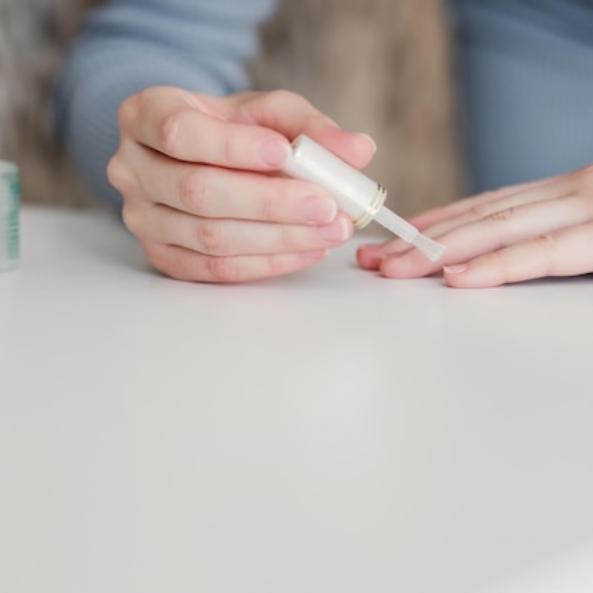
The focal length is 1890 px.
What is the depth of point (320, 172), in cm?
65.9
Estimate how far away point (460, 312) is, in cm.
66.2
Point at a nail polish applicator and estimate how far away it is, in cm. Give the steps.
Location: (354, 192)
Edges: (293, 147), (440, 256)
Size in pixels = sqrt((440 - 293)^2 + (256 - 147)^2) = 183 px
Actual size ≈ 6.4 cm
Depth = focal length * actual size / size in pixels = 1890 * 6.4 / 183 = 66.1 cm
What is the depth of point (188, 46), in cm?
93.6
